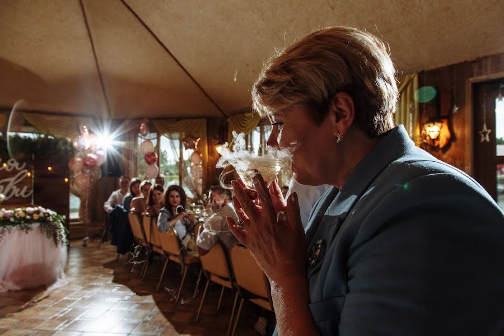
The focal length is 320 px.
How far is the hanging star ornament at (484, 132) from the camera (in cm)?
459.0
